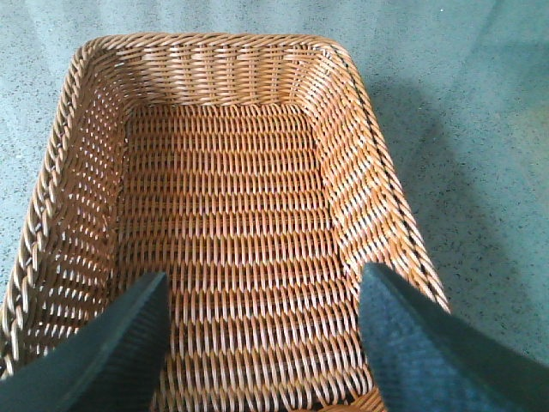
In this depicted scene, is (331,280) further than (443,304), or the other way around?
(331,280)

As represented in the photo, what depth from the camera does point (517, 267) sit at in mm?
344

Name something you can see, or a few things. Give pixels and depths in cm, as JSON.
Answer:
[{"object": "brown basket", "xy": [215, 51], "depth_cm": 39.0}]

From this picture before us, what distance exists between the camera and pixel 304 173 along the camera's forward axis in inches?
14.57

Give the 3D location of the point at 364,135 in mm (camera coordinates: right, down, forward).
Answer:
(70, -41, 332)

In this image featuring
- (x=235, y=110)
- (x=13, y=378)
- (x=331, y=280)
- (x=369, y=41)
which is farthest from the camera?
(x=369, y=41)

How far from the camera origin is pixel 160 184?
0.35 m

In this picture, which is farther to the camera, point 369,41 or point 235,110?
point 369,41

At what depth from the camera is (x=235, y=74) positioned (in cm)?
40.4

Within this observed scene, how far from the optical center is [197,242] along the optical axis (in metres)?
0.32

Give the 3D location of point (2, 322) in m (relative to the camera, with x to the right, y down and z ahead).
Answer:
(-0.142, 0.071, 0.221)

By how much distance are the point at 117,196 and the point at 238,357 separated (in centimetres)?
16.0

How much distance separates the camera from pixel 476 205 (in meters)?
0.38

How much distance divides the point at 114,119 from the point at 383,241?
25.2 cm

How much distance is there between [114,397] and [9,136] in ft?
1.27

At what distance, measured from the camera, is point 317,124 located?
0.40 metres

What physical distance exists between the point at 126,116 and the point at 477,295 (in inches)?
13.26

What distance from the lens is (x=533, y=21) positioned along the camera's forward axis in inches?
22.53
